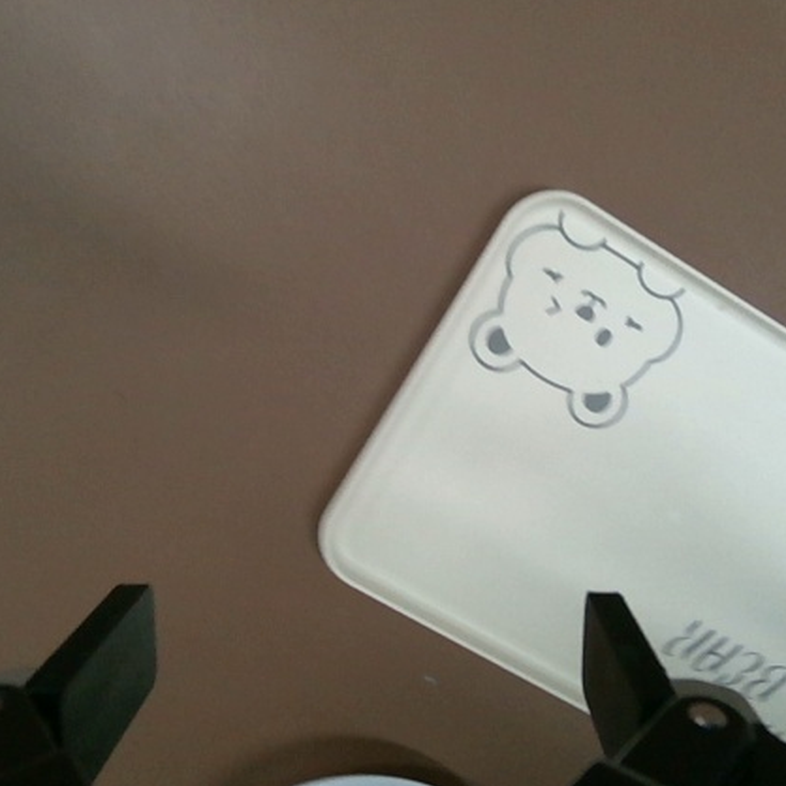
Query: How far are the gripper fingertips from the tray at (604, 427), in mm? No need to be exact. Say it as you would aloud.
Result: Three hundred seven millimetres
